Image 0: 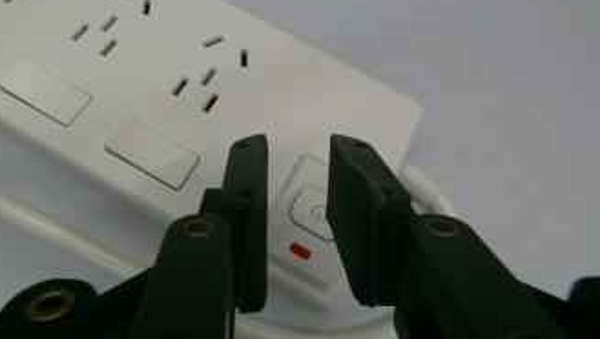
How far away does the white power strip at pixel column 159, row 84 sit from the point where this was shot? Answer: 13.9 centimeters
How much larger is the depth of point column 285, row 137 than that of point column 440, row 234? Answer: 6.4 centimeters
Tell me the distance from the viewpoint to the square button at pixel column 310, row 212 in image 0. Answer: 12.9 centimeters
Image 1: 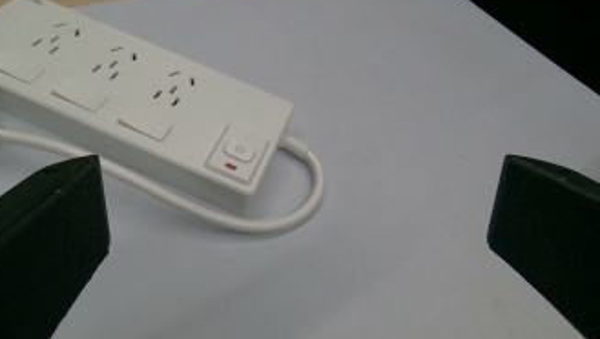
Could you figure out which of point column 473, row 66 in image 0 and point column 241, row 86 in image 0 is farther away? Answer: point column 473, row 66 in image 0
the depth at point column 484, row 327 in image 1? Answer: 24.3 centimeters
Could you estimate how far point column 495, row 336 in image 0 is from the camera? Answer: 5.4 centimeters
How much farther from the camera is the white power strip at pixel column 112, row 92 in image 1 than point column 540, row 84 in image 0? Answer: 4.1 centimeters
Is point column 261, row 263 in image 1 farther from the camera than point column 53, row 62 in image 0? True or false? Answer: true
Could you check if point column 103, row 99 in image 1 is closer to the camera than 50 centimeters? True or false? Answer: true
